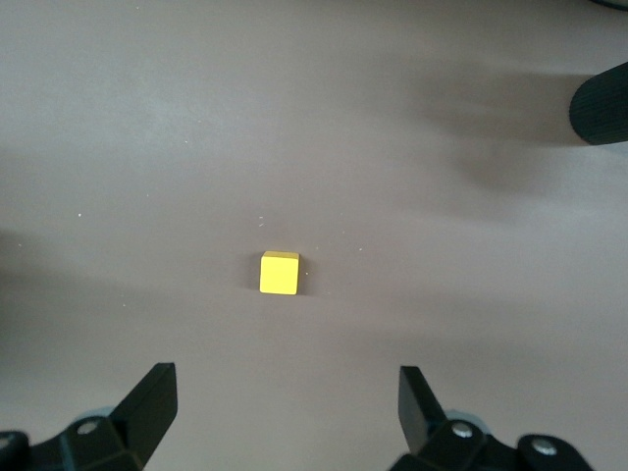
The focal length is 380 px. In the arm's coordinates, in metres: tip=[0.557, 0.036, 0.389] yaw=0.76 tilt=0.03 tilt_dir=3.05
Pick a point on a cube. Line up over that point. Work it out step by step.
Cube: pixel (280, 265)
Spot straight below the gripper: (311, 252)
Offset right in the picture ≈ -0.041 m
Offset up in the picture ≈ -0.010 m
Picture right, in the arm's axes = (cos(yaw), sin(yaw)) = (cos(0.76), sin(0.76)) = (0.725, 0.689)
Picture up, in the arm's axes = (-sin(yaw), cos(yaw)) = (-0.689, 0.725)
Move = offset right * picture right + offset up * picture up = -0.041 * (0.725, 0.689) + (-0.010) * (-0.689, 0.725) = (-0.023, -0.035) m
Goal = tip + move = (0.557, 0.036) + (-0.023, -0.035) = (0.534, 0.001) m
Distance to move = sqrt((-0.023)^2 + (-0.035)^2) = 0.042 m
Already lined up (within 0.02 m)? 0.042 >= 0.02, so no
